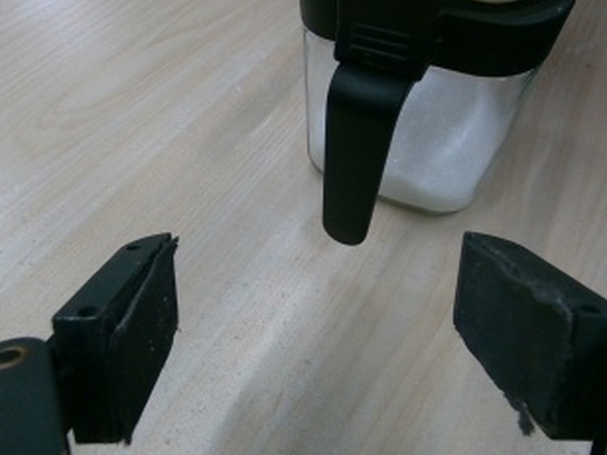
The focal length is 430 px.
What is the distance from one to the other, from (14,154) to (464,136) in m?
0.199

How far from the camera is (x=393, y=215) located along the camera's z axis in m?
0.175

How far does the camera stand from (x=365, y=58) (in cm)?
10.8

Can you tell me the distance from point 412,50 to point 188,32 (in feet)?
0.640

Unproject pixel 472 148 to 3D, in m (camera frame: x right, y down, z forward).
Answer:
(0.058, -0.027, 0.149)

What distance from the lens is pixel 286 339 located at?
14.6cm

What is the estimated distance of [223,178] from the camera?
0.187 meters

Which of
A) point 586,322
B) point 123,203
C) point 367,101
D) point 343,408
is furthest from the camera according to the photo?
point 123,203

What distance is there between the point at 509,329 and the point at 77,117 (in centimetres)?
21.6

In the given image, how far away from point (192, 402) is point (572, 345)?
0.354ft

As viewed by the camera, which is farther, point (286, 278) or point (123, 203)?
point (123, 203)

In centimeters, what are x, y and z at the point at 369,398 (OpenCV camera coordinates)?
(2.1, 5.4, 13.5)

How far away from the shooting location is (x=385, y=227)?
0.562 ft

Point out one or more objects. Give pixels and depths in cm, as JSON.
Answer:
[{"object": "jar", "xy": [416, 119], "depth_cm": 14.3}]

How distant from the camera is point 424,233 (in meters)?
0.170

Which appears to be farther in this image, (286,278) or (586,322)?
(286,278)

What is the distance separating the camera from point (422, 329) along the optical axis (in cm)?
14.7

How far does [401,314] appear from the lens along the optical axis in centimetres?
15.1
